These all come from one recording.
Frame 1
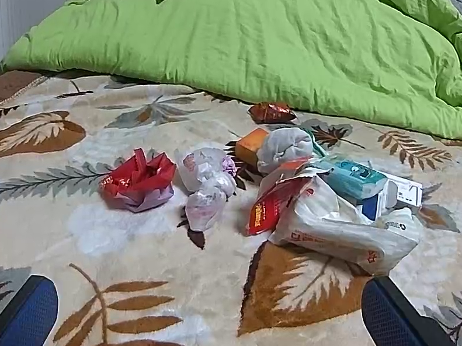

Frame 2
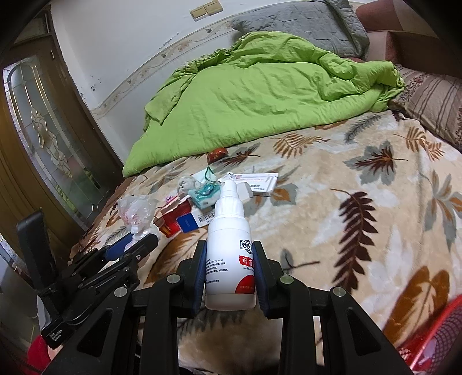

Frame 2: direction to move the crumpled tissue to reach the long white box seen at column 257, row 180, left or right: right
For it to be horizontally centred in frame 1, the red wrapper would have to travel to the right.
